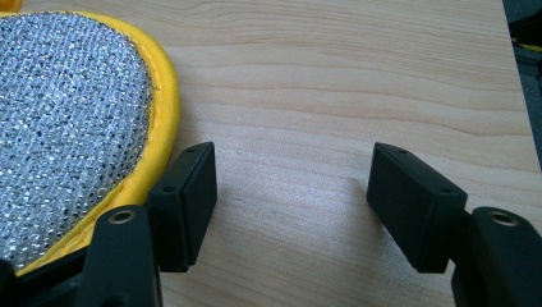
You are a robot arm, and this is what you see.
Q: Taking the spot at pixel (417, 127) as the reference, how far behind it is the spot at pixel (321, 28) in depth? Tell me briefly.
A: Roughly 3.2cm farther from the camera.
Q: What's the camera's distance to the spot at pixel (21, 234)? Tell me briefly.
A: Close to 7.4cm.
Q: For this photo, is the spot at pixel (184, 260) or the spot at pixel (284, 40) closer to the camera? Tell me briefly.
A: The spot at pixel (184, 260), by the look of it.
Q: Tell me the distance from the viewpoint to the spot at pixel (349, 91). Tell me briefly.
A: Looks like 13.2cm.
